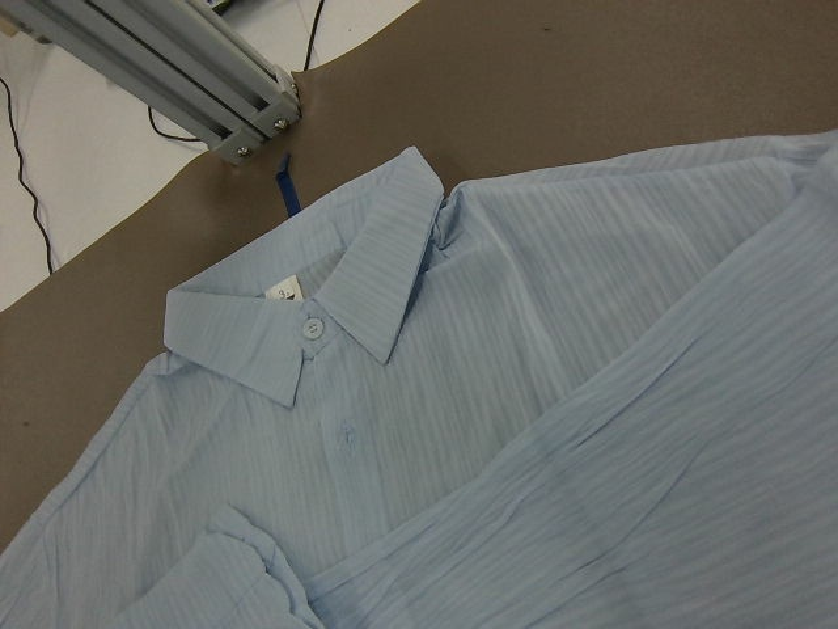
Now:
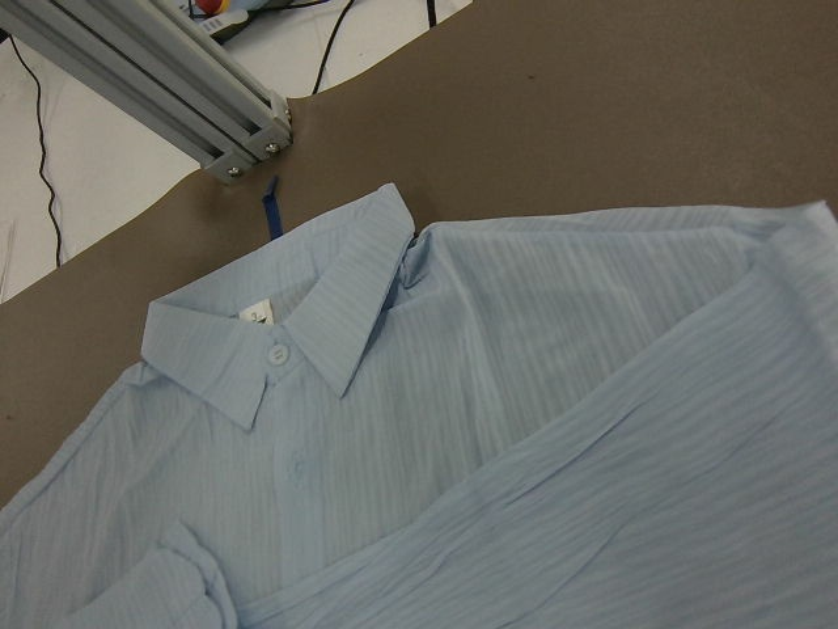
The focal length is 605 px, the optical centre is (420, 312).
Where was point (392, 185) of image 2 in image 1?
[414, 148]
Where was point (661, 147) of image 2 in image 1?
[691, 84]
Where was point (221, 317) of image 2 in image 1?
[247, 298]
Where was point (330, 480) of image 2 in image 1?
[384, 446]
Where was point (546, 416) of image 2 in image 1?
[603, 357]
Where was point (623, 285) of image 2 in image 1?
[669, 222]
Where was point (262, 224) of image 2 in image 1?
[278, 202]
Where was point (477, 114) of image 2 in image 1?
[495, 70]
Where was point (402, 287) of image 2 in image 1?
[437, 248]
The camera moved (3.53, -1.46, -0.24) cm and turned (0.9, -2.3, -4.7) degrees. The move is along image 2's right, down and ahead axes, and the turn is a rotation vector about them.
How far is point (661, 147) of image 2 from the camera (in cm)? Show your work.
Same point in image 1: (691, 84)
Lens distortion: small
Without the rotation = (691, 84) rotated by (-0.9, 2.3, 4.7) degrees = (737, 115)
Shift in x = 737 - 661 = 76 px
Pixels from centre = 737 - 420 = 317 px
Depth = (focal length * move right - pixels from centre * move ahead) / shift = (605 * 3.53 - 317 * (-0.24)) / 76 = (2135.65 - (-76.08)) / 76 = 2211.73 / 76 = 29.1 cm
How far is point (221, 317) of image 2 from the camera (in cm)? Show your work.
Same point in image 1: (247, 298)
Lens distortion: small
Without the rotation = (247, 298) rotated by (-0.9, 2.3, 4.7) degrees = (274, 295)
Shift in x = 274 - 221 = 53 px
Pixels from centre = 274 - 420 = -146 px
Depth = (focal length * move right - pixels from centre * move ahead) / shift = (605 * 3.53 - (-146) * (-0.24)) / 53 = (2135.65 - 35.04) / 53 = 2100.61 / 53 = 39.6 cm
